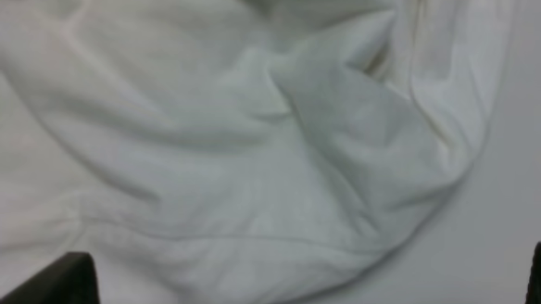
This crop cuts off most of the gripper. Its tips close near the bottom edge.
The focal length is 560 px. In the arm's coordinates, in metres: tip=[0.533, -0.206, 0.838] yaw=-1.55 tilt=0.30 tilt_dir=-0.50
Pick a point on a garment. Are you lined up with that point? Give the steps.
Garment: at (244, 104)
Where the gripper would land: (276, 207)
Error right in the picture: about -0.010 m
Error up in the picture: about 0.036 m
Picture right, in the arm's axes = (cos(yaw), sin(yaw)) = (cos(-1.55), sin(-1.55)) = (0.021, -1.000)
Picture up, in the arm's axes = (-sin(yaw), cos(yaw)) = (1.000, 0.021)
Move = error right * picture right + error up * picture up = -0.010 * (0.021, -1.000) + 0.036 * (1.000, 0.021) = (0.036, 0.011) m
Target = tip + move = (0.533, -0.206) + (0.036, 0.011) = (0.569, -0.195) m
Distance to move = sqrt(0.036^2 + 0.011^2) = 0.038 m
Lined up (within 0.02 m)? 0.038 >= 0.02, so no
